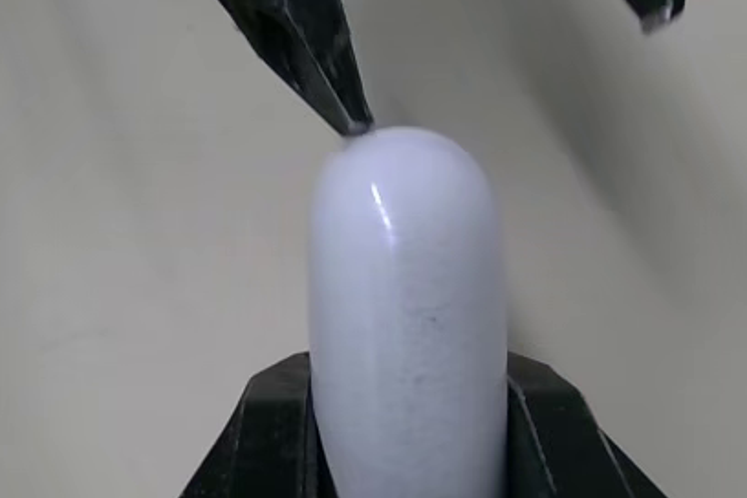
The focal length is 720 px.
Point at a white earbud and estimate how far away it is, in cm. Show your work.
Position in the image: (409, 324)
Edges: (312, 368), (506, 368)
Size in pixels = 506 − 312 = 194 px
Actual size ≈ 1.9 cm
Depth = focal length × actual size / size in pixels = 720 × 1.9 / 194 = 7.1 cm
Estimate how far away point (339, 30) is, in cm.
8.8
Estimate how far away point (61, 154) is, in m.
0.203
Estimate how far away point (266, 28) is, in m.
0.090
